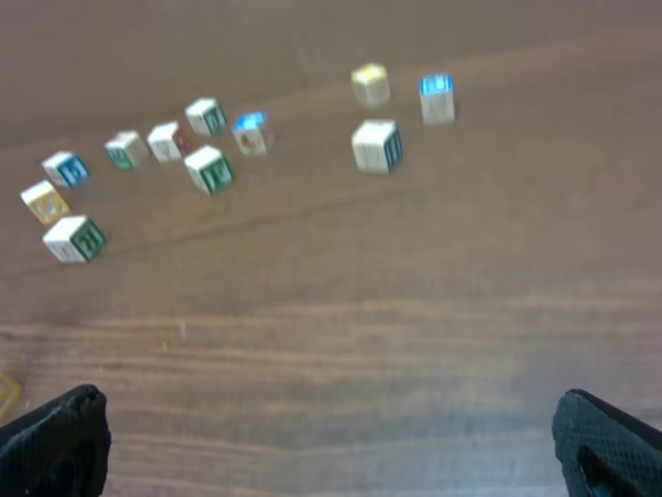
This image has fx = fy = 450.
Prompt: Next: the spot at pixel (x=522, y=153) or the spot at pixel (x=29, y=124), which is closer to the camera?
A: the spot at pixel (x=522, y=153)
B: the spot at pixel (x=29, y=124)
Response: A: the spot at pixel (x=522, y=153)

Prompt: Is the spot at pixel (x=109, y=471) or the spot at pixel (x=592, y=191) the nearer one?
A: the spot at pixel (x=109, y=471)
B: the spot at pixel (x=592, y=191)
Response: A: the spot at pixel (x=109, y=471)

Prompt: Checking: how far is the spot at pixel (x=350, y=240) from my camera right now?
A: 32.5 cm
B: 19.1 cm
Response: A: 32.5 cm

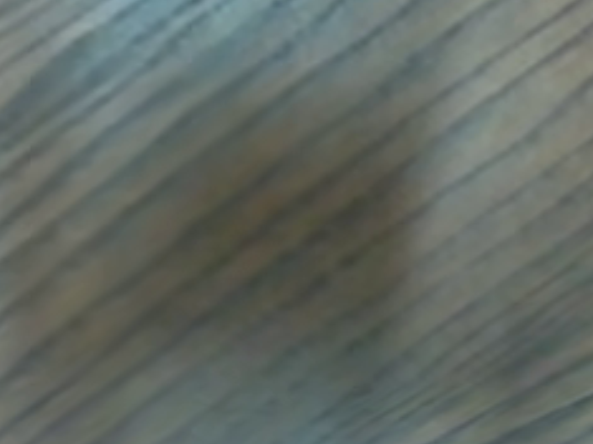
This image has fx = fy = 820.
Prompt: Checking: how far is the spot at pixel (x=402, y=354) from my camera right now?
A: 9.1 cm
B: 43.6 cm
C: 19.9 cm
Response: C: 19.9 cm

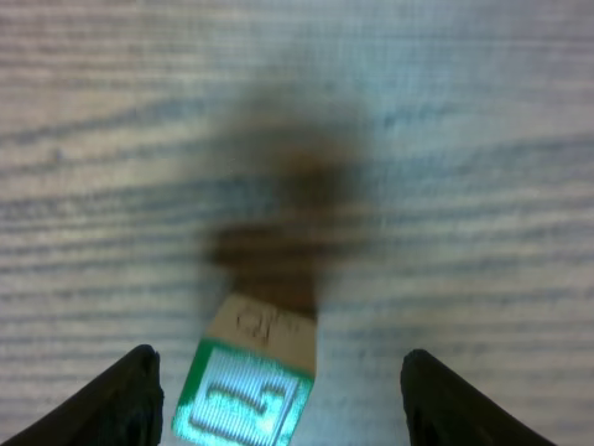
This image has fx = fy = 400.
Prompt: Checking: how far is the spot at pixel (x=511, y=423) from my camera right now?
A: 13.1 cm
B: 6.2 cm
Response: B: 6.2 cm

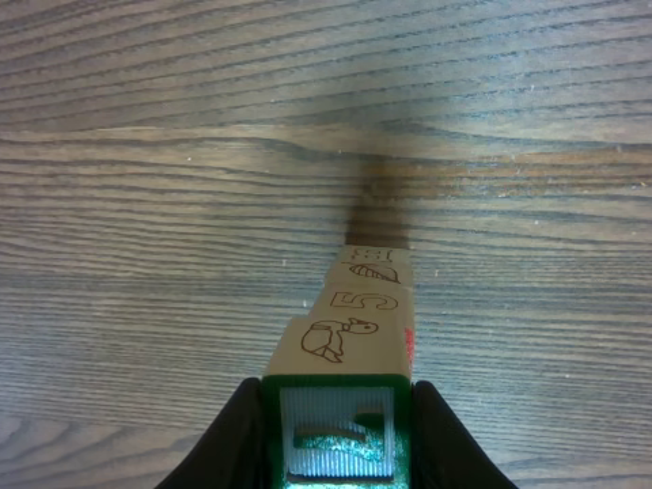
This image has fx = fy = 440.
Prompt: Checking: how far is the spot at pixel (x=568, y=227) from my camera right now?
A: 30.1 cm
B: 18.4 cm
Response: B: 18.4 cm

